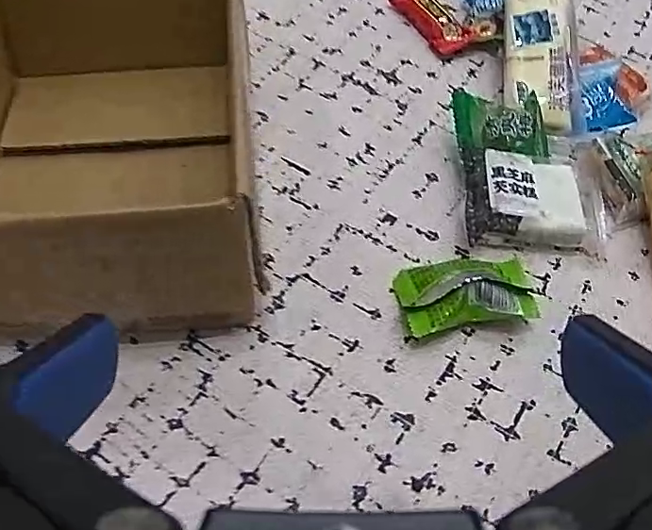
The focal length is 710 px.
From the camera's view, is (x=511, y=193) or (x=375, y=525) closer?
(x=375, y=525)

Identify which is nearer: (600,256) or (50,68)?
(600,256)

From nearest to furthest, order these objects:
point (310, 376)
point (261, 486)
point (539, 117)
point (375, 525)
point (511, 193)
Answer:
1. point (375, 525)
2. point (261, 486)
3. point (310, 376)
4. point (511, 193)
5. point (539, 117)

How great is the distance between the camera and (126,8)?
0.381m

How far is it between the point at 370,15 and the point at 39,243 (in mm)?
311

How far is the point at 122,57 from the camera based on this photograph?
0.408 m

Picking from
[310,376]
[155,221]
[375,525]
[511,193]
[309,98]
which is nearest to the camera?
[375,525]

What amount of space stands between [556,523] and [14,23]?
412mm

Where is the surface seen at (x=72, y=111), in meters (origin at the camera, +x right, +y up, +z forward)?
(-0.153, 0.088, 0.395)

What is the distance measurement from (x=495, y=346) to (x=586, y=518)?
267 millimetres

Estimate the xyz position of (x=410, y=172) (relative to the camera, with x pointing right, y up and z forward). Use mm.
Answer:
(48, 52, 392)

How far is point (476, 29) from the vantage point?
45.9 centimetres

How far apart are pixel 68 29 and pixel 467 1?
28.0 cm

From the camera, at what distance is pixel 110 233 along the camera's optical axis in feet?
0.823

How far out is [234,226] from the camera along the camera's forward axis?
0.851ft

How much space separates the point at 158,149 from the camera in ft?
1.258

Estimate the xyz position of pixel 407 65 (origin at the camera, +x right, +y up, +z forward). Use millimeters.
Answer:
(53, 130, 446)

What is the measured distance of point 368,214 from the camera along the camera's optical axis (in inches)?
14.67

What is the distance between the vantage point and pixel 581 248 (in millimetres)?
360

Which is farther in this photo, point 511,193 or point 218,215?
point 511,193

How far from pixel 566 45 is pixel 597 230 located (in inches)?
4.98

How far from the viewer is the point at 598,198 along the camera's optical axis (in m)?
0.383

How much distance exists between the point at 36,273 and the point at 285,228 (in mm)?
140
